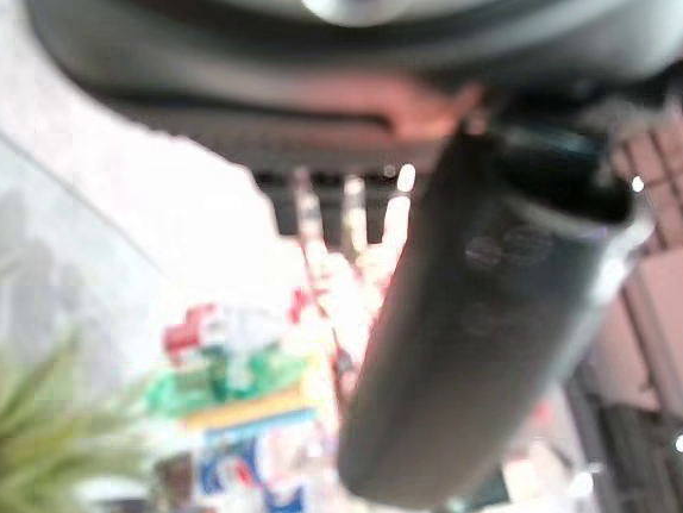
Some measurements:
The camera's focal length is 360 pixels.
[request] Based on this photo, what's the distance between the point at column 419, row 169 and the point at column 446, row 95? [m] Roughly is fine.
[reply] approx. 0.03 m
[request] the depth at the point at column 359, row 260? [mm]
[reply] approx. 120 mm
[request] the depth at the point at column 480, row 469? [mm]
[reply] approx. 79 mm
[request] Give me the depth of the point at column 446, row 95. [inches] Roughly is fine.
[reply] approx. 2 in
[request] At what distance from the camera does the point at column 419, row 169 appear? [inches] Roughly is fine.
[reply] approx. 3 in
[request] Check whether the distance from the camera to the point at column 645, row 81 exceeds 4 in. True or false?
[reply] false
